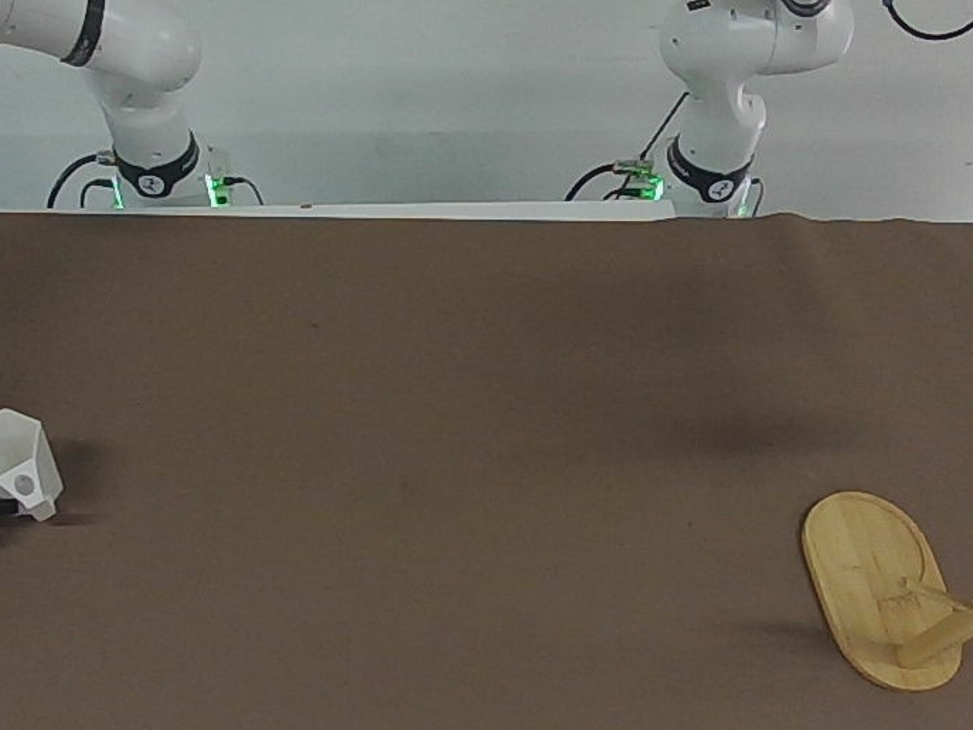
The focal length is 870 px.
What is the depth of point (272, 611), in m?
0.903
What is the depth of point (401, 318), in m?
1.136
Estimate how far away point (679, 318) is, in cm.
114.2
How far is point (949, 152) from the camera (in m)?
1.992
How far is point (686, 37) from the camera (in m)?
1.110
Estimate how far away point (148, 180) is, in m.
1.276
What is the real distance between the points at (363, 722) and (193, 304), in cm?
58.0
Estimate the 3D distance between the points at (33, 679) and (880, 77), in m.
1.891
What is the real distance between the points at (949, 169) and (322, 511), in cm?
182.5
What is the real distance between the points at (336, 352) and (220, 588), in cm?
33.3
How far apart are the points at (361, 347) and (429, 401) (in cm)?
11.9
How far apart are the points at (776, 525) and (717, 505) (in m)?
0.066
